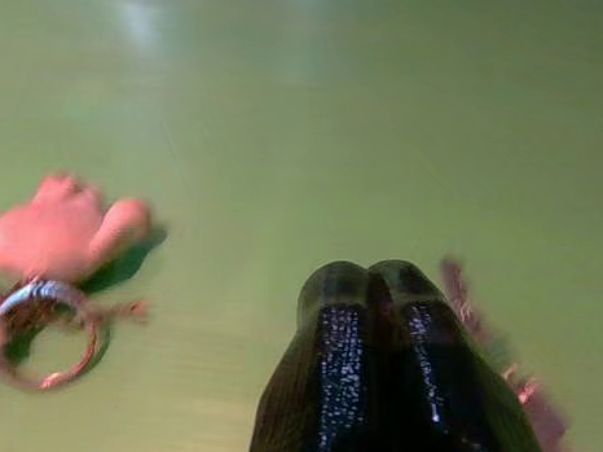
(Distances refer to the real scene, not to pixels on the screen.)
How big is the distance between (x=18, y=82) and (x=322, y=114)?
0.418ft

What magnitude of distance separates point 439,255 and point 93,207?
0.114 metres

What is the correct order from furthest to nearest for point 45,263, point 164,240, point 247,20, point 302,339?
point 247,20
point 164,240
point 45,263
point 302,339

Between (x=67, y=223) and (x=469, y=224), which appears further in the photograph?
(x=469, y=224)

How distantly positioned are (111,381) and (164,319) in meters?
0.022

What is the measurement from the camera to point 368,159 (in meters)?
0.205

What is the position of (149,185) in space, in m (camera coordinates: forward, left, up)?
(0.186, 0.053, 0.014)

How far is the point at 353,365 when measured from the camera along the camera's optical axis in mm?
65

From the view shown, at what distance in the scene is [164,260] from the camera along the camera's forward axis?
16.5 cm

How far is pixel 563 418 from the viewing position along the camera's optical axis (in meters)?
0.134

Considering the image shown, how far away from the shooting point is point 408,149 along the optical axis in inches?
8.32

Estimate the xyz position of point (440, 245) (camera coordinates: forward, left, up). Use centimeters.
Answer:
(17.6, -4.7, -0.7)

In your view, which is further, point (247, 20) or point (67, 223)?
point (247, 20)

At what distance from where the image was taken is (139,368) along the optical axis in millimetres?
140

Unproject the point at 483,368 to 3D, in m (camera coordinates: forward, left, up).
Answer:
(0.066, -0.024, -0.018)

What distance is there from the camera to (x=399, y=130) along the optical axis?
220 millimetres

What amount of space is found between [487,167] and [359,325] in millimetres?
155

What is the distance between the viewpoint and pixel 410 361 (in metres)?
0.066

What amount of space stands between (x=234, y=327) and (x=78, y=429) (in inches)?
1.85

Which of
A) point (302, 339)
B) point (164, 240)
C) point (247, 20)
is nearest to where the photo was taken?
point (302, 339)

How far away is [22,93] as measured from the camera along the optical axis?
0.723 ft

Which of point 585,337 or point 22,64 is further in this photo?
point 22,64

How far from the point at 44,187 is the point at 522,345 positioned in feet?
0.523
